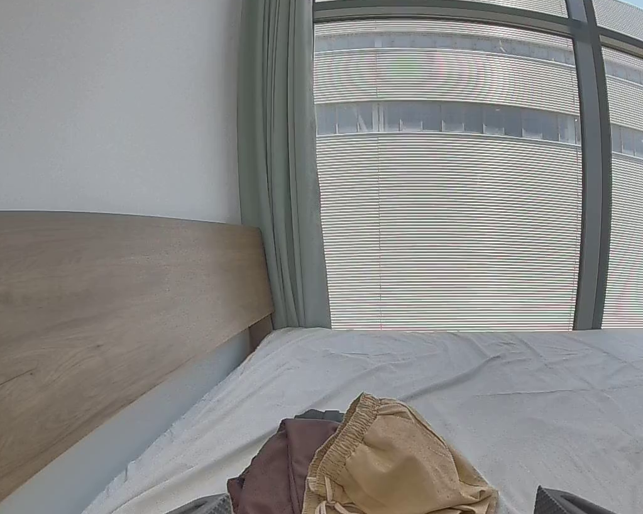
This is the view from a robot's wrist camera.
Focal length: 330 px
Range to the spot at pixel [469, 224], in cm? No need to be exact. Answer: 149 cm
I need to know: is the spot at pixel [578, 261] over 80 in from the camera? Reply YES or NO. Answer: NO
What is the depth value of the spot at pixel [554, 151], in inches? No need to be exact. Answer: 56 in
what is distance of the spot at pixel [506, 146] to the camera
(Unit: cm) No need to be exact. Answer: 146 cm
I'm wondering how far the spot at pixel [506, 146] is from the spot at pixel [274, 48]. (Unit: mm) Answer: 1172 mm
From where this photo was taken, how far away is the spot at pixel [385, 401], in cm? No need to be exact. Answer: 43 cm
